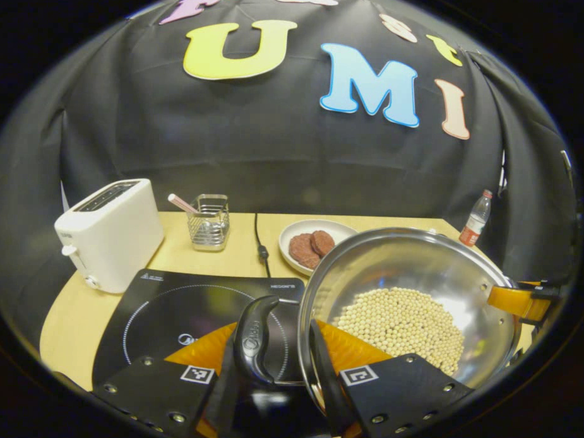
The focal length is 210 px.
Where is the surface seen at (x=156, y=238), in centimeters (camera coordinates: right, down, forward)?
(-31.7, 5.0, 39.6)

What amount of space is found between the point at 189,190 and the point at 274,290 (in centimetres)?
47.5

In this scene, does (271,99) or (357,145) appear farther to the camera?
(357,145)

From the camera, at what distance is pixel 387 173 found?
634 mm

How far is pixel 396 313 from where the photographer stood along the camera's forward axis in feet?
0.635

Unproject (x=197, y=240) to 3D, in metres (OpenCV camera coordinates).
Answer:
(-0.214, 0.054, 0.422)

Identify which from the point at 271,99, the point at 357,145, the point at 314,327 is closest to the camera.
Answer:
the point at 314,327

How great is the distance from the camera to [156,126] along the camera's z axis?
44.5 centimetres

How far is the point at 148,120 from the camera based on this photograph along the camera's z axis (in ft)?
1.396

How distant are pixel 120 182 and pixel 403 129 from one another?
85.4 cm

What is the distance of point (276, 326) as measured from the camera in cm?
21.8

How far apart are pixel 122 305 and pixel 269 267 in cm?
29.7

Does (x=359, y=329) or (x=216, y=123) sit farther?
(x=216, y=123)

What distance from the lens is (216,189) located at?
58.9cm

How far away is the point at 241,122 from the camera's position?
1.637ft

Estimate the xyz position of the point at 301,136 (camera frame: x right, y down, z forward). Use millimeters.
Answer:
(31, -275, 548)

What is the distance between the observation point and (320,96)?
1.604 ft

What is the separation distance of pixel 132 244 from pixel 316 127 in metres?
0.577

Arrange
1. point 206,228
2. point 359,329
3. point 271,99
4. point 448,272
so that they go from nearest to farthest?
1. point 359,329
2. point 448,272
3. point 206,228
4. point 271,99

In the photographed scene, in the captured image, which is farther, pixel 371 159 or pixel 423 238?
pixel 371 159

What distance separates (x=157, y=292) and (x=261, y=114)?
54.5 centimetres

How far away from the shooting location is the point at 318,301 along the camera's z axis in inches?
6.65

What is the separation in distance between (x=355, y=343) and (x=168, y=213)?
66.1 centimetres
